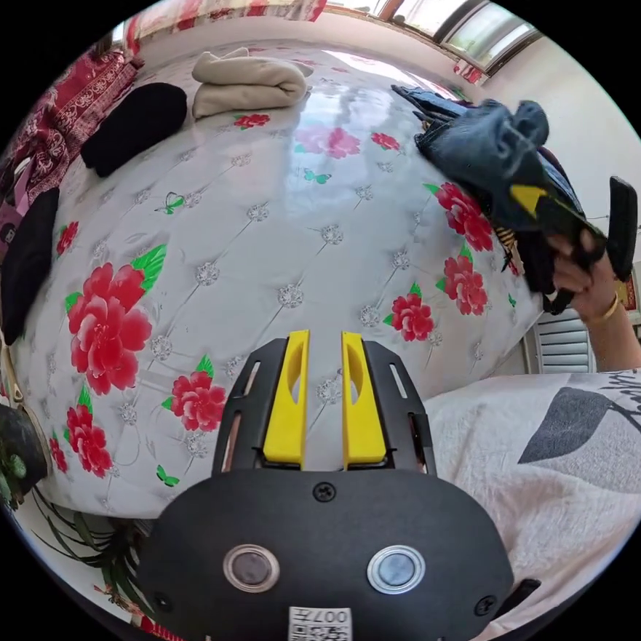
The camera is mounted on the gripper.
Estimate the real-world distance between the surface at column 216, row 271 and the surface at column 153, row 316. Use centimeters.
11.0 centimeters.
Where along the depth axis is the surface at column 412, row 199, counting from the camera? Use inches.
13.7 inches.
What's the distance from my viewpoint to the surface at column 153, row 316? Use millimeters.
225 millimeters.
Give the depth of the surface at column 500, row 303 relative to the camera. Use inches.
14.3 inches.
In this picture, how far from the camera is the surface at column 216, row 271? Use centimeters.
25.4 centimeters.
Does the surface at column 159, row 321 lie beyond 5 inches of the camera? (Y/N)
Y.
